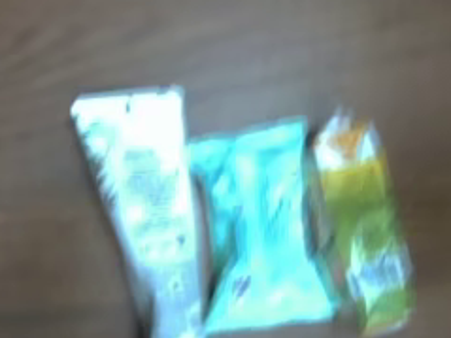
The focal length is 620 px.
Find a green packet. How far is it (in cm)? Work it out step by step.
Position in the image: (246, 163)
Opposite edges: (249, 130), (272, 325)
Size in the image = √((272 − 249)² + (325 − 130)²) = 196 px
True size ≈ 13.4 cm
Distance from the camera = focal length × true size ÷ size in the image = 620 × 13.4 ÷ 196 = 42.4 cm
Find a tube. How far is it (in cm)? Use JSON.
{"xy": [129, 121], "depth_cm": 41.1}
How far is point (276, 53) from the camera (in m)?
0.455
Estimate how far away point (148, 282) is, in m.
0.380
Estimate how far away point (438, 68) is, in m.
0.475
